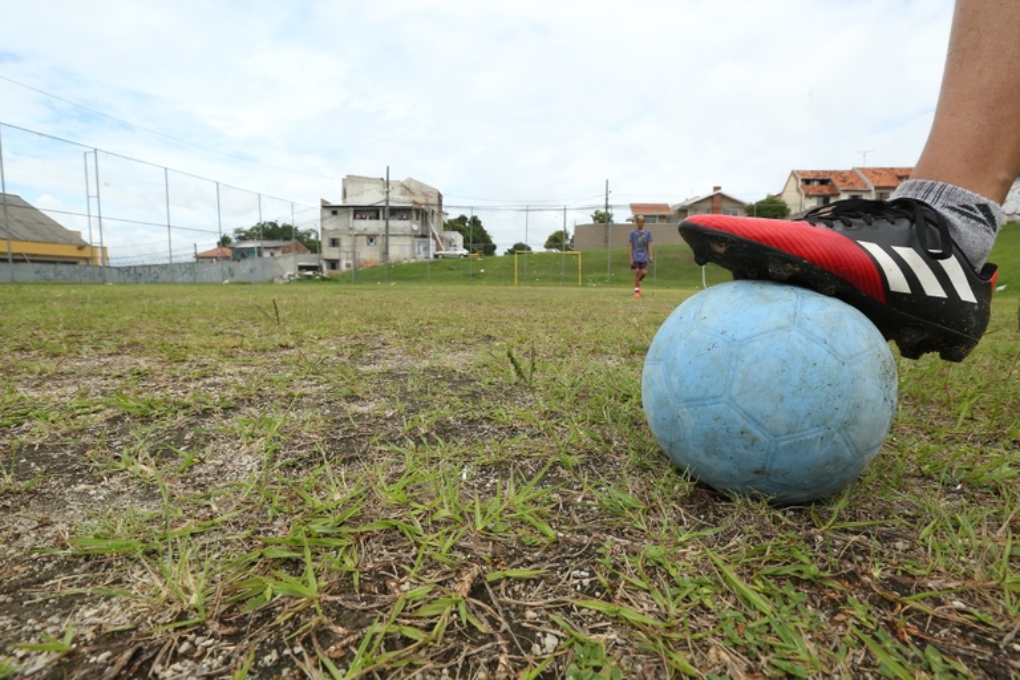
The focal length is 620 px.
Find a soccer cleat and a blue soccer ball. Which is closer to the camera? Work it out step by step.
Soccer cleat: pixel (863, 267), depth ≈ 52.5 cm
Blue soccer ball: pixel (769, 389), depth ≈ 45.6 cm
Compare the depths: 45.6 < 52.5
Closer: blue soccer ball
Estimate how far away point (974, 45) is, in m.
0.56
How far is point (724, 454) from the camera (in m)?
0.47
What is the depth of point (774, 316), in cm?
48.1
